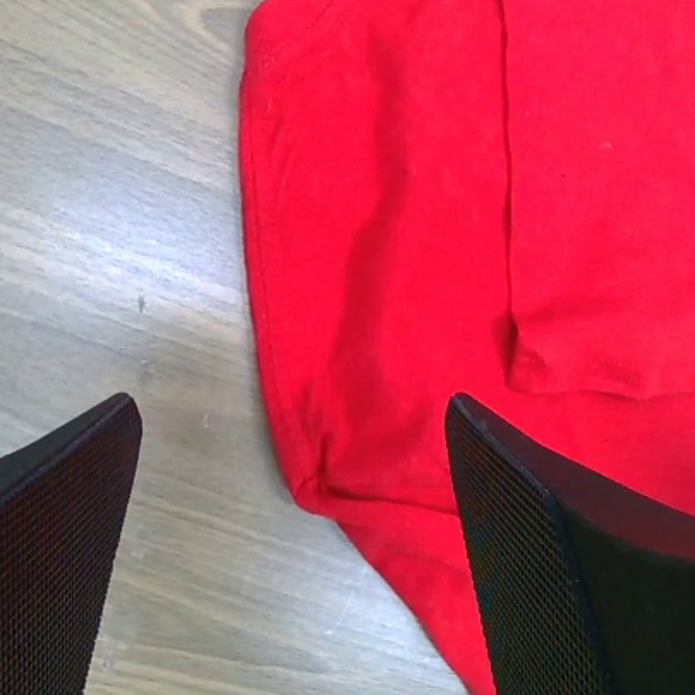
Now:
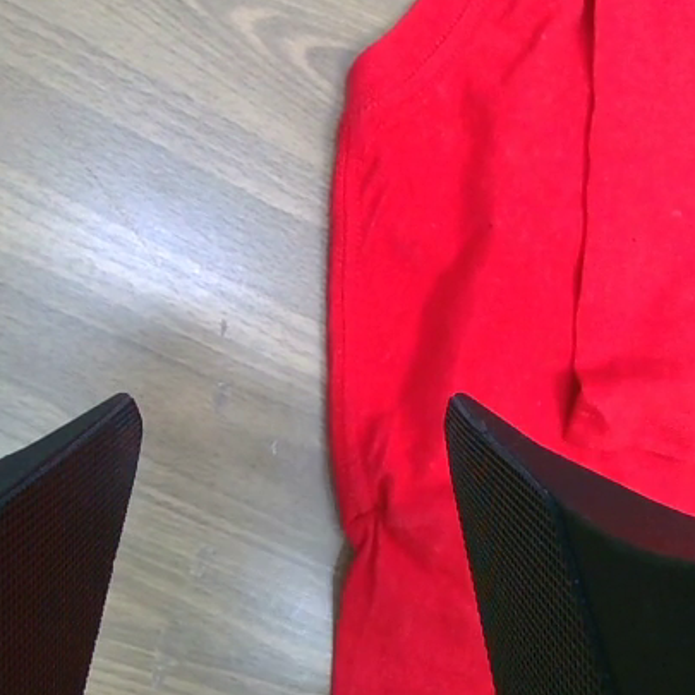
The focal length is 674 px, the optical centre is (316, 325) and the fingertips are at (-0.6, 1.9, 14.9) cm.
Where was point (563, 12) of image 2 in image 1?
out of view
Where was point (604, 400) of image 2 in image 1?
[546, 344]
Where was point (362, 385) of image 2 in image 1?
[291, 349]
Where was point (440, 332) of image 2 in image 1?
[365, 287]
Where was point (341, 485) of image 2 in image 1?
[281, 454]
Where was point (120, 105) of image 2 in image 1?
[12, 87]
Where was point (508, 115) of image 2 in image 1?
[417, 58]
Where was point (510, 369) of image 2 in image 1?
[443, 320]
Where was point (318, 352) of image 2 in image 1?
[241, 320]
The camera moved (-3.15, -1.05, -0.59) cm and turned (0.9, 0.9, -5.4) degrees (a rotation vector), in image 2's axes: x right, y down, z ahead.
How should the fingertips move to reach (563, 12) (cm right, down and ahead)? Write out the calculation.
In image 1: out of view, so can't triangulate
Depth by eye ≈ 26.7 cm
Right of the camera ≈ 9.9 cm
Down from the camera ≈ -12.5 cm
Offset = (right, down, depth) − fingertips = (9.9, -12.5, 26.7) − (-0.6, 1.9, 14.9) = (10.5, -14.4, 11.8) cm
Between the fingers? no
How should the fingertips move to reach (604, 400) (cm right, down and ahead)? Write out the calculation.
In image 1: (546, 344)
Lens distortion: small
With the camera's turn undone = (546, 344) rotated by (-0.9, -0.9, 5.4) degrees = (531, 375)
Shift in x = 531 − 604 = -73 px
Pixels from centre = 531 − 316 = 215 px
Depth = (focal length × move right − pixels from centre × move ahead) / shift = (674 × (-3.15) − 215 × (-0.59)) / (-73) = (-2123.1 − (-126.85)) / (-73) = -1996.25 / (-73) = 27.3 cm
Right of the camera = (x − centre x) × depth / focal length = (604 − 316) × 27.3 / 674 = 11.7 cm
Down from the camera = (y − centre y) × depth / focal length = (400 − 325) × 27.3 / 674 = 3.0 cm
Offset = (right, down, depth) − fingertips = (11.7, 3.0, 27.3) − (-0.6, 1.9, 14.9) = (12.3, 1.1, 12.4) cm
Between the fingers? no
